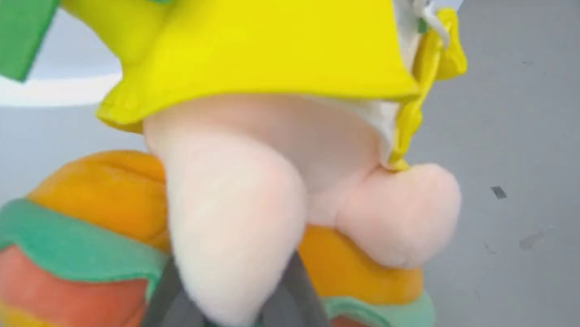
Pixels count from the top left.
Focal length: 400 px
Q: Nearer to camera: the surface at <516, 286>, or the surface at <406, 188>?
A: surface at <406, 188>
Q: Nearer to camera: the surface at <540, 259>, or the surface at <270, 49>?
A: surface at <270, 49>
Q: Nearer to camera: the surface at <520, 142>, or the surface at <569, 307>?
A: surface at <569, 307>
Q: What is the Euclidean distance between the surface at <520, 142> and the surface at <535, 271>? [cm] Number only.
A: 23.3
Q: Tell me the distance between the surface at <540, 259> and the surface at <516, 286>. [cm] Number only.
A: 6.2
Q: How far does the camera sit from the surface at <535, 271>? [cm] Number only.
A: 55.2
